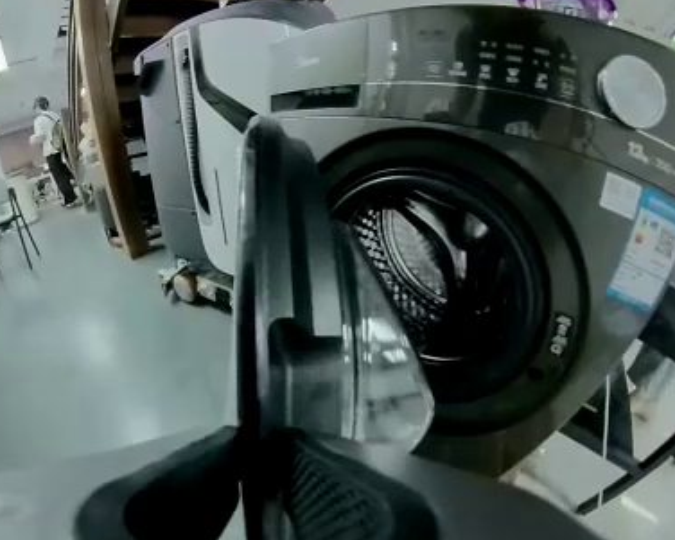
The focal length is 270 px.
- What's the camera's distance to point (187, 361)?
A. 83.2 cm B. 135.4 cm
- A
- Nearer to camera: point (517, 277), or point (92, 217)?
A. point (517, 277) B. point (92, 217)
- A
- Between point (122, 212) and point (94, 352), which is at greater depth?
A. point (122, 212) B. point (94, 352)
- A
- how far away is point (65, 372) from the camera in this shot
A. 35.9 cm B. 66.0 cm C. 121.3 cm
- B
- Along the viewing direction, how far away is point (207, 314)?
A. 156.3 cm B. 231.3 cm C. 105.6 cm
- C
